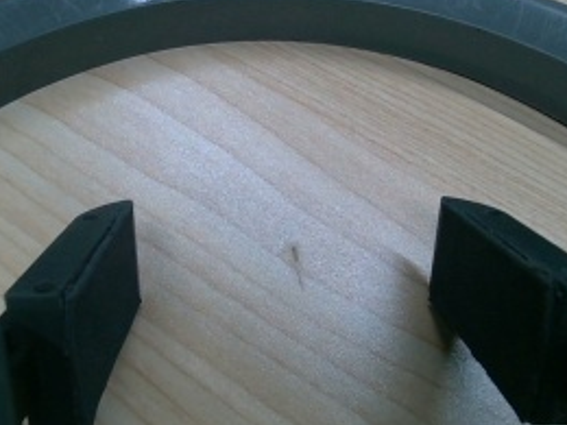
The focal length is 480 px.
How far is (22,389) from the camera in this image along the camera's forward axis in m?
0.06

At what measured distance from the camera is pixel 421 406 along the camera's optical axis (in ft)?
0.32

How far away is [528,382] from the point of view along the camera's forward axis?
2.76 inches

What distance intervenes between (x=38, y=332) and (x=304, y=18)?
0.11 metres

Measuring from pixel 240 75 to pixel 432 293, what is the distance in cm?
7.9

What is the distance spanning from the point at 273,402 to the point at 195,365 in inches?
0.69

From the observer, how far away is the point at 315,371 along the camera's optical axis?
0.10 m

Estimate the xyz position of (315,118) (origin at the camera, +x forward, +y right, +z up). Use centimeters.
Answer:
(13.1, 0.8, 2.6)

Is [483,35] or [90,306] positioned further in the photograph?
[483,35]

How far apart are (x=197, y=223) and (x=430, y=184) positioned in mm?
60

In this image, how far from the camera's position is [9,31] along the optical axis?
0.12 meters

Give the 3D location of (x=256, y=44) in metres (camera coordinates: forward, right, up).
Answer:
(0.144, -0.009, 0.052)

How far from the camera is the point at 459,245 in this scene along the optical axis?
0.09 metres

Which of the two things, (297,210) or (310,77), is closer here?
(297,210)

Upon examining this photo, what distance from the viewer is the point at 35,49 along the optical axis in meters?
0.12

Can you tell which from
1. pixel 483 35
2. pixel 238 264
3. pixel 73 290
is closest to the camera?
pixel 73 290

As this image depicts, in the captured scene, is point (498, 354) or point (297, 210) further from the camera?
point (297, 210)

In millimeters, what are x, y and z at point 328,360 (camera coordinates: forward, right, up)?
(100, 9, -31)

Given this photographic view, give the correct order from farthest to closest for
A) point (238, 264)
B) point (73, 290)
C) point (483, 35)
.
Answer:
point (483, 35) → point (238, 264) → point (73, 290)

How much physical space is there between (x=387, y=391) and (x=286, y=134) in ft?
0.22

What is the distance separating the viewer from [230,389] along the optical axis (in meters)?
0.10

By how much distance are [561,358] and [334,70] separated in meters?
0.10

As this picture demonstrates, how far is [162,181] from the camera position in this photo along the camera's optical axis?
0.388 feet
